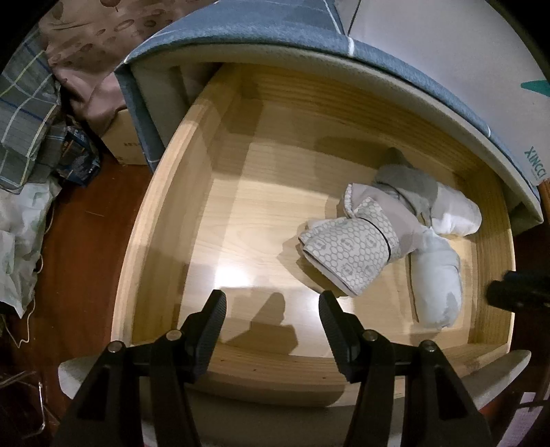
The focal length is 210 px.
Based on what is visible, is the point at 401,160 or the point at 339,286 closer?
the point at 339,286

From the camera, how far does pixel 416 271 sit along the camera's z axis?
179 millimetres

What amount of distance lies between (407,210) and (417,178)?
0.154ft

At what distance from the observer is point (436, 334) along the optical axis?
0.176 m

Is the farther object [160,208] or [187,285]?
[187,285]

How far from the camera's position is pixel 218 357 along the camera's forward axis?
120 mm

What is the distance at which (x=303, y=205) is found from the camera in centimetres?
20.3

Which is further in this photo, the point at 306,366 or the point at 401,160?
the point at 401,160

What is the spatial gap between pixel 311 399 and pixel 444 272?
165mm

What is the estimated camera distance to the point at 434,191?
17.6 centimetres

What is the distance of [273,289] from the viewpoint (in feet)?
0.587

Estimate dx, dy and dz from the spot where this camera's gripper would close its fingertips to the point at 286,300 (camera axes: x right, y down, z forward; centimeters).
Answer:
(1.3, 2.1, 4.7)

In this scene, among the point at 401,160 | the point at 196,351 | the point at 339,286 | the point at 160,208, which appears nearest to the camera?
the point at 196,351

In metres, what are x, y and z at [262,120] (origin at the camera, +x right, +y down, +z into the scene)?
(-0.011, -0.140, 0.229)

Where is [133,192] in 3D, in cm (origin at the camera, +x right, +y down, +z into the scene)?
(-42.1, -13.3, 53.4)

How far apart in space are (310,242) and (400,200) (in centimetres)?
10.1

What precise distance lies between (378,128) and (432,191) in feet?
0.394

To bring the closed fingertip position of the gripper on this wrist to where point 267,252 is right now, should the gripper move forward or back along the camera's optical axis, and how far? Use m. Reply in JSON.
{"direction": "forward", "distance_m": 0.057}

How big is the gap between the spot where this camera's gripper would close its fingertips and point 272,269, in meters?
0.054

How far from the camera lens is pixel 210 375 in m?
0.091

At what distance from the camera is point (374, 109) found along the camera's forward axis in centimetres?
20.6

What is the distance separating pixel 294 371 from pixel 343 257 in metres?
0.086

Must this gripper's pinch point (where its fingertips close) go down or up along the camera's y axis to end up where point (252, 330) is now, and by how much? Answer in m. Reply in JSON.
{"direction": "down", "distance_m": 0.046}

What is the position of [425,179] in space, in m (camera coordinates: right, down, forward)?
(0.162, -0.060, 0.174)

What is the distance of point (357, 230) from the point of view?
0.487ft

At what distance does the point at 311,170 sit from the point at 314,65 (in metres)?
0.135

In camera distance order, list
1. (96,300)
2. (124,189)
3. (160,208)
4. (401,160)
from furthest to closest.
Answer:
(124,189) > (96,300) > (401,160) > (160,208)
